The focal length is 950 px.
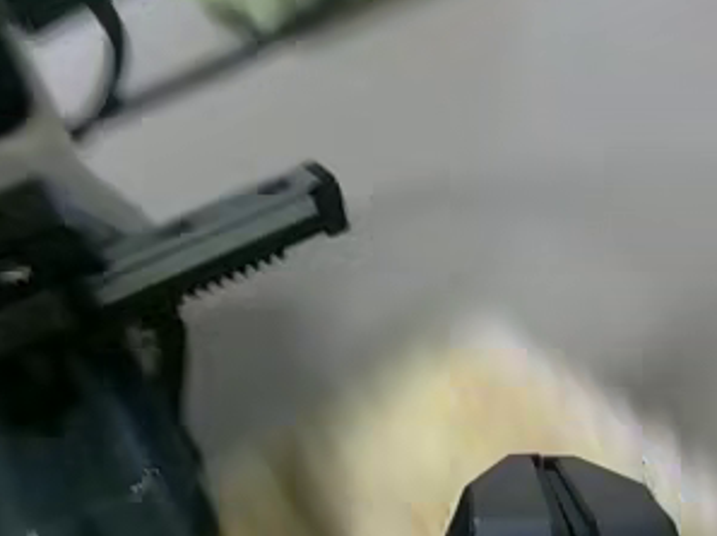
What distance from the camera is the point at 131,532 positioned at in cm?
12.6

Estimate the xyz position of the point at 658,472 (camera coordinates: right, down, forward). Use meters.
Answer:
(0.047, 0.032, 0.143)

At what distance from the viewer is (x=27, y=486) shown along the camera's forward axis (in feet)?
0.445

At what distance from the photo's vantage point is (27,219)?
16.6 centimetres

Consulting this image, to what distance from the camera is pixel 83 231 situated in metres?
0.169

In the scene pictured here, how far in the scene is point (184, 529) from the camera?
4.91 inches

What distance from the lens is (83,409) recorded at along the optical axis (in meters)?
0.147

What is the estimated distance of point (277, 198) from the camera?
0.588 feet

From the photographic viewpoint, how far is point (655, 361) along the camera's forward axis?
0.183 meters

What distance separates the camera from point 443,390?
17.0cm
